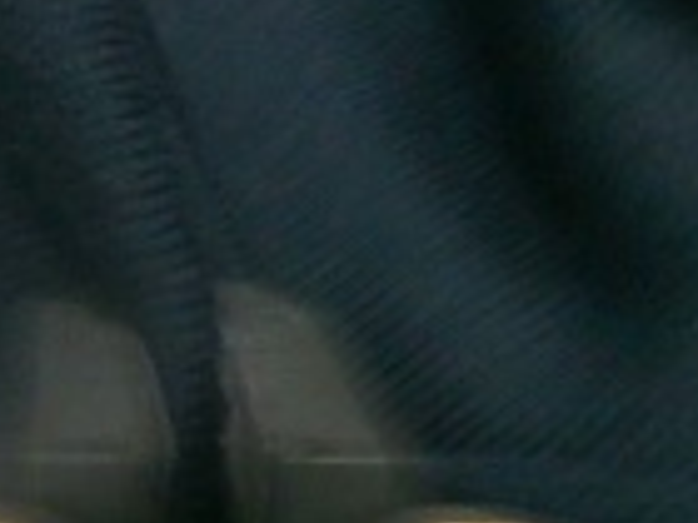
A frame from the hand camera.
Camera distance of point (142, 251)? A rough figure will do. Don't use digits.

ten centimetres

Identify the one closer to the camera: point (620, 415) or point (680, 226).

point (620, 415)

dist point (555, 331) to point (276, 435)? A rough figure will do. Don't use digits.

seven centimetres

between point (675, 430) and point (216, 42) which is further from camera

point (216, 42)

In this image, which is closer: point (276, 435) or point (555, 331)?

point (276, 435)

